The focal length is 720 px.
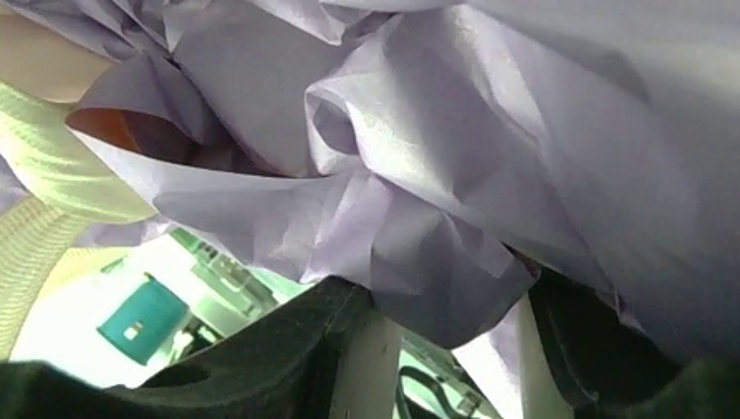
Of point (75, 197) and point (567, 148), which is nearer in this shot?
point (567, 148)

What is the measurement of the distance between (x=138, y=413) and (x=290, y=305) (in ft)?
0.196

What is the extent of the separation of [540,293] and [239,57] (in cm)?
5.9

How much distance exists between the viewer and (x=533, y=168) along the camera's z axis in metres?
0.079

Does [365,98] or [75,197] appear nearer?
[365,98]

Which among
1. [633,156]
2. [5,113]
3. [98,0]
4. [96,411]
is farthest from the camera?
[98,0]

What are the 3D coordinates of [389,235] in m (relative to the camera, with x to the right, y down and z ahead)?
(0.003, 0.004, 0.103)

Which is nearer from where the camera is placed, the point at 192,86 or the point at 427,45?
the point at 427,45

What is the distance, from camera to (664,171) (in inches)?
2.34

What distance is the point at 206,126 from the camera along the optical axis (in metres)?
0.126

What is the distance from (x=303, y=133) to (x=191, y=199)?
20 mm

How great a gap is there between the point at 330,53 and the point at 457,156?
0.032 meters

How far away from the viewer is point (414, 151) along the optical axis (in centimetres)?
8.6

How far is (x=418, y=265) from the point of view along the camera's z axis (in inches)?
4.06

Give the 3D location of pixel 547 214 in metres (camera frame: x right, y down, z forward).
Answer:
(0.021, 0.001, 0.082)

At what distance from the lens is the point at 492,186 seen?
0.273ft

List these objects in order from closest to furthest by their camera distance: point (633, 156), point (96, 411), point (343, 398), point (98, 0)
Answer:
point (96, 411)
point (633, 156)
point (343, 398)
point (98, 0)

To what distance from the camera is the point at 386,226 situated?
0.103 meters

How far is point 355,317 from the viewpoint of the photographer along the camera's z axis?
3.90 inches

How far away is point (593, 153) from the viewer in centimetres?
6.6

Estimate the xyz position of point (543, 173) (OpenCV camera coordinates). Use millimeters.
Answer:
(19, -4, 78)

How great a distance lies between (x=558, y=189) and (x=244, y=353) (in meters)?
0.040

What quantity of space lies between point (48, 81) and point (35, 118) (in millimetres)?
26
